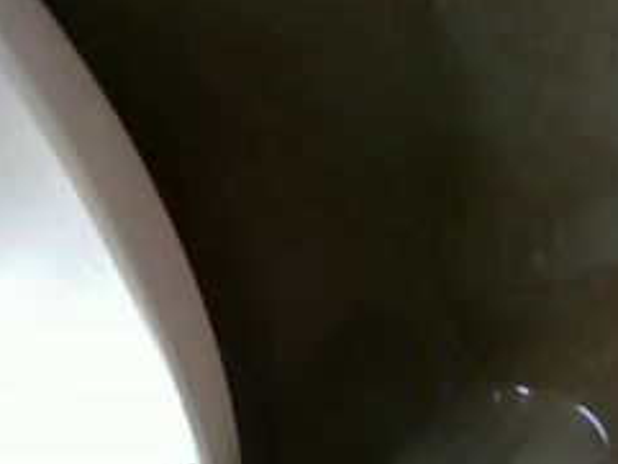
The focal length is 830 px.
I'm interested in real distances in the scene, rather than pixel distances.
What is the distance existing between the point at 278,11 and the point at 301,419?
0.150 ft

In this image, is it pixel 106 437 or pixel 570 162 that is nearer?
pixel 570 162

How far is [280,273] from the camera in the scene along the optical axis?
8.9 centimetres

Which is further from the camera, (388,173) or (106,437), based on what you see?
(106,437)

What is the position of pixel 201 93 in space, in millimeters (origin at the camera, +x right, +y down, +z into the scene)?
(-11, -14, 83)

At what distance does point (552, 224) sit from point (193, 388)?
3.6 centimetres

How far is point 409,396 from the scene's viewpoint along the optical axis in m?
0.090

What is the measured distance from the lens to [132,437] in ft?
0.326

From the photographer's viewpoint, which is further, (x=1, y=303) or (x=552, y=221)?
(x=1, y=303)

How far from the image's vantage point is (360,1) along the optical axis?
7.5 cm

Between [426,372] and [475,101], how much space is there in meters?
0.029

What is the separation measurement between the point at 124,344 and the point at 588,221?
0.051 metres

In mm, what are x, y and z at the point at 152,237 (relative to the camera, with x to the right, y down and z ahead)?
(-15, 0, 81)

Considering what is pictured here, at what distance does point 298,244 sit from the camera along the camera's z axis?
3.41 inches

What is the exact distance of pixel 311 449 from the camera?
97 mm

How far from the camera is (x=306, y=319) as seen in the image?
9.0 cm

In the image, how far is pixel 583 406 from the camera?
8.4 cm

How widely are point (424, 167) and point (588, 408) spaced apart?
29 millimetres

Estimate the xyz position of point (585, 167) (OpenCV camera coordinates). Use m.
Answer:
(0.024, -0.006, 0.074)

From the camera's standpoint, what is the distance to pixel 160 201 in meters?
0.083
